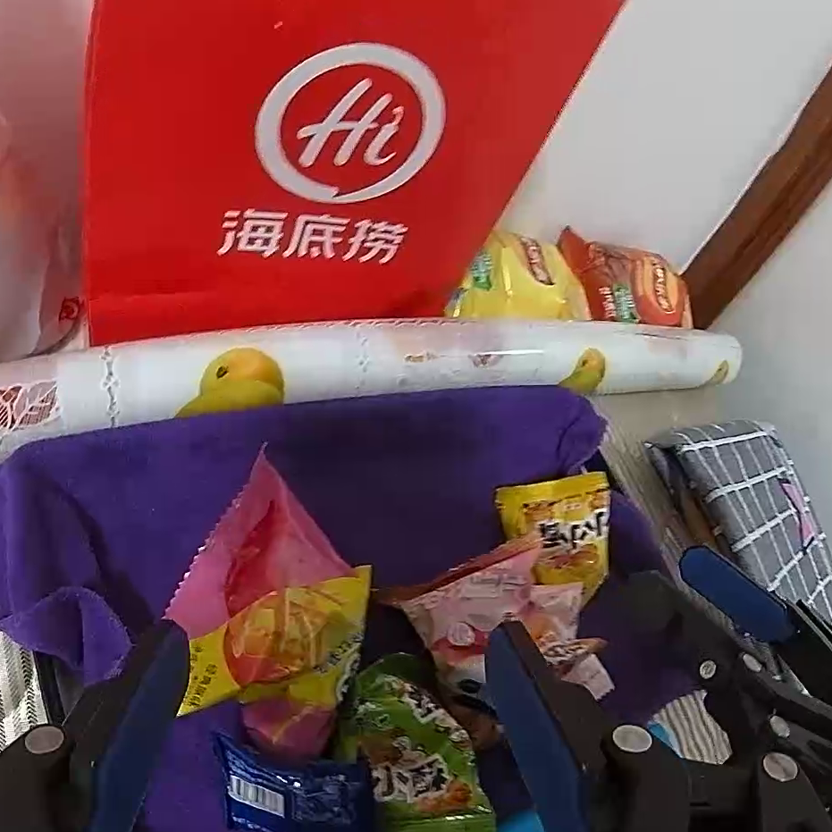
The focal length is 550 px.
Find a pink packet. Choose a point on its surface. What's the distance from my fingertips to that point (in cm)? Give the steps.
Where the fingertips would meet: at (335, 633), depth ≈ 13.1 cm
Pink packet: at (264, 547), depth ≈ 19.0 cm
Forward = object depth - fingertip depth = 19.0 - 13.1 = 5.9 cm
Right of the fingertips ≈ -2.5 cm
Down from the fingertips ≈ -1.5 cm
Total distance = √(forward² + right² + down²) = √(5.9² + (-2.5)² + (-1.5)²) = 6.6 cm
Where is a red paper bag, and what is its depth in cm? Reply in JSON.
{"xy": [334, 67], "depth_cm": 17.0}
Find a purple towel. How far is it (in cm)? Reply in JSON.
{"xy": [80, 535], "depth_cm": 21.6}
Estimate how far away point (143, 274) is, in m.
0.24
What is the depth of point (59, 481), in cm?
21.6
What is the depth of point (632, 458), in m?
0.39
